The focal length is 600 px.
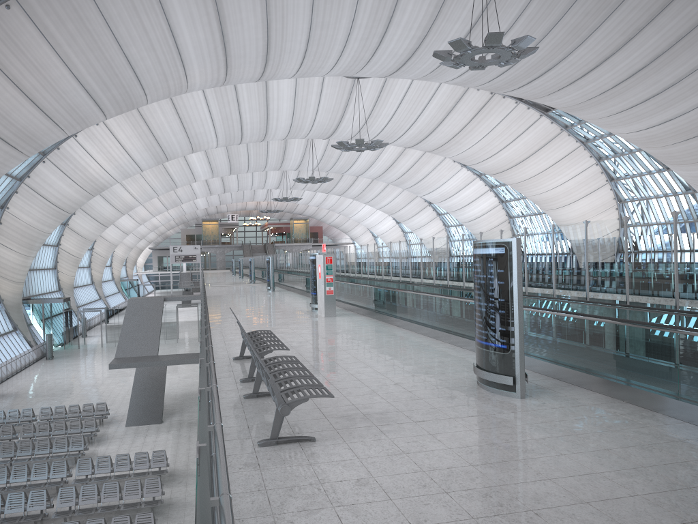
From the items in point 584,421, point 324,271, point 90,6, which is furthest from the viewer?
point 90,6

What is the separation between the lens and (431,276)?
1687 cm

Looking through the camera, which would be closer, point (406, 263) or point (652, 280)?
point (652, 280)

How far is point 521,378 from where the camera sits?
23.2ft

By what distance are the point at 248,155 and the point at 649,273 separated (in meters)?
56.6

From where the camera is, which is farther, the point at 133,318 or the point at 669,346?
the point at 133,318

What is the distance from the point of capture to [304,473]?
483cm

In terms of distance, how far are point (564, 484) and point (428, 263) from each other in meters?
12.7

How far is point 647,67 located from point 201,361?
33.5 meters

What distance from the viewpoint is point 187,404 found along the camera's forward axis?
93.6 ft

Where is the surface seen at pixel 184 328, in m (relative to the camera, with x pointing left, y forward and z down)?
(16.68, 61.26, 6.73)

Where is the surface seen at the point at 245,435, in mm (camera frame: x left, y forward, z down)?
(1011, 5917, 1698)

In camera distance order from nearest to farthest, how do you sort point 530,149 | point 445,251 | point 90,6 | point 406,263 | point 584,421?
point 584,421 → point 445,251 → point 406,263 → point 90,6 → point 530,149

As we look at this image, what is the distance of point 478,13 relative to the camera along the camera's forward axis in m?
28.0

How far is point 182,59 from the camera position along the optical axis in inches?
1067

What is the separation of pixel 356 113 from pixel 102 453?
105ft

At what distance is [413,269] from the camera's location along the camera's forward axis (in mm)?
18270

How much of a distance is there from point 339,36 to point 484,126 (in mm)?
22475

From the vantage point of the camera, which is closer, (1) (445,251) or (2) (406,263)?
(1) (445,251)

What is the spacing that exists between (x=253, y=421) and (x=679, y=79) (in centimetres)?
3304

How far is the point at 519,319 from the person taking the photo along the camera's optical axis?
7054 millimetres

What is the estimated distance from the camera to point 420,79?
119ft

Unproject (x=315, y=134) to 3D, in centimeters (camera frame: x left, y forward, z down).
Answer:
(272, 4977, -1052)
